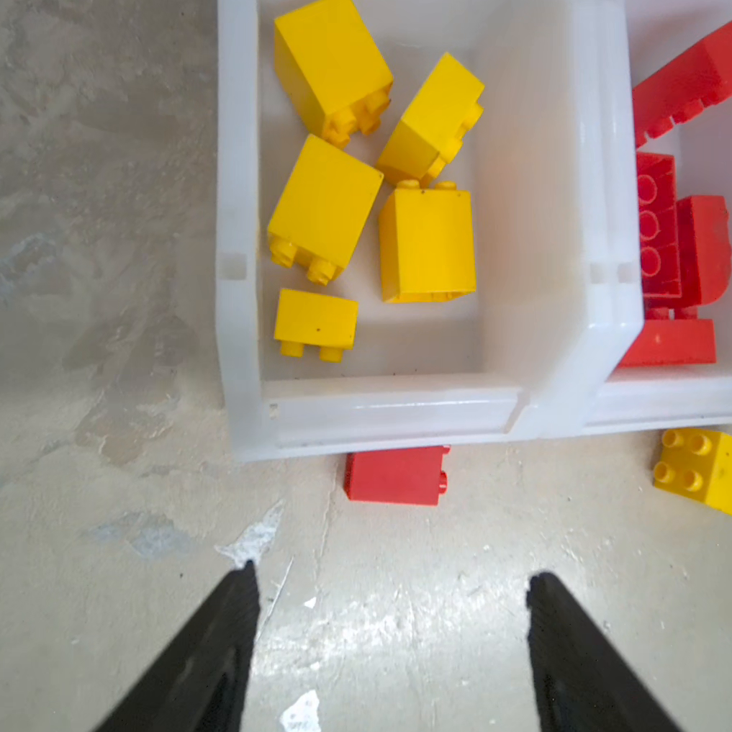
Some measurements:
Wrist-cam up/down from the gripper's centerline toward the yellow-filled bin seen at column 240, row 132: Up.
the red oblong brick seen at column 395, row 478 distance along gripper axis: 8.7 cm.
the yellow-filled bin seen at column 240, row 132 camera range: 13.3 cm.
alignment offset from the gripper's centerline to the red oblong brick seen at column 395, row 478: 0.2 cm left / 5.0 cm down.
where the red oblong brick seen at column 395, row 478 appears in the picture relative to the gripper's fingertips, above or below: Above.
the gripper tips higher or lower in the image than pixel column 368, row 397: Lower.
